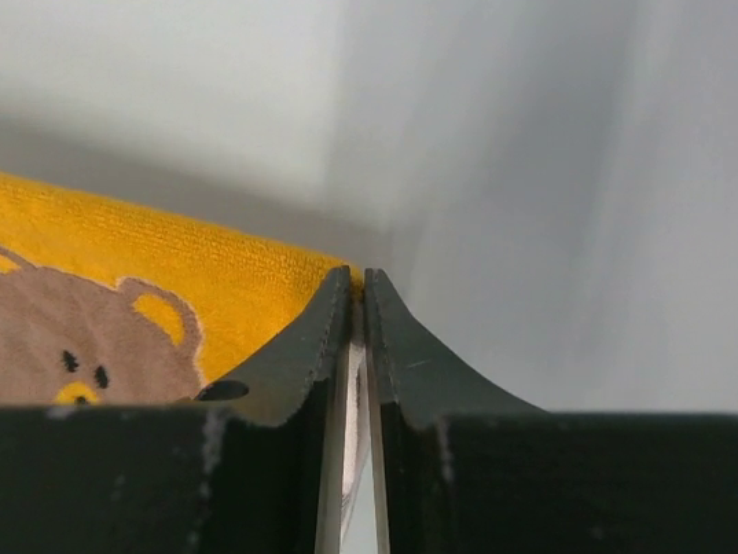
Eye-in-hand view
The depth of point x=231, y=46 is 19.6 cm.
The straight-line distance between point x=568, y=171 and point x=643, y=33 is 4.1 cm.
Point x=643, y=33 has a depth from the camera of 14.7 cm.
